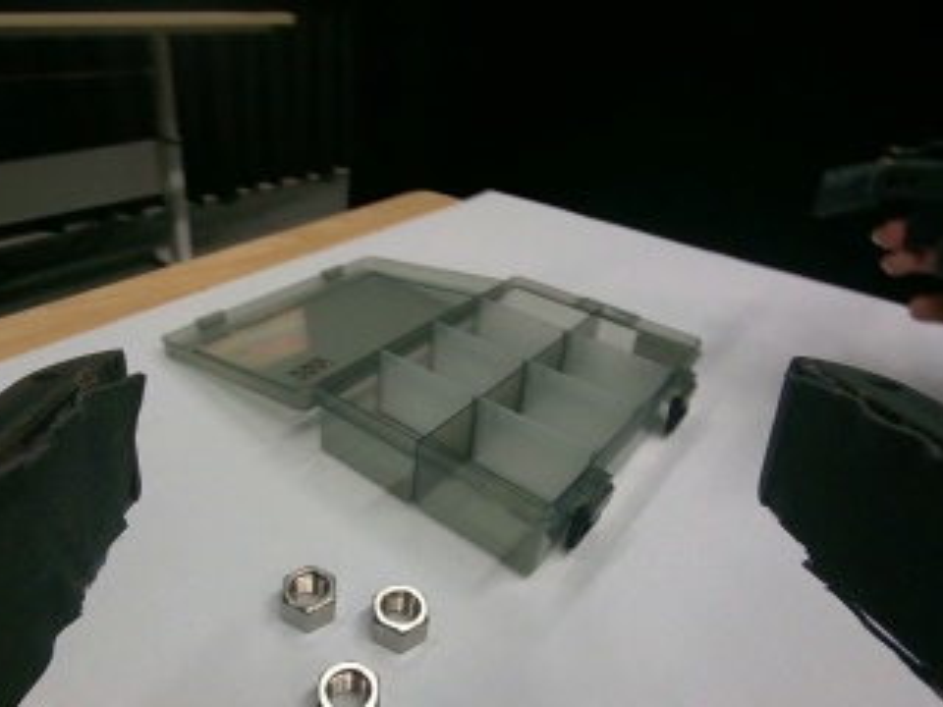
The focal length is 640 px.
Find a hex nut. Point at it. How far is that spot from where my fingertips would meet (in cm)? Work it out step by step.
Where the fingertips would meet: pixel (443, 396), depth ≈ 11.4 cm
Hex nut: pixel (307, 587), depth ≈ 25.6 cm
Forward = object depth − fingertip depth = 25.6 − 11.4 = 14.2 cm
Right of the fingertips ≈ -4.2 cm
Down from the fingertips ≈ 8.6 cm
Distance = √(forward² + right² + down²) = √(14.2² + (-4.2)² + 8.6²) = 17.1 cm
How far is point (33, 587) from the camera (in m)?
0.07
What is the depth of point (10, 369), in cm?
38.5
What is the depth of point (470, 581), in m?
0.27
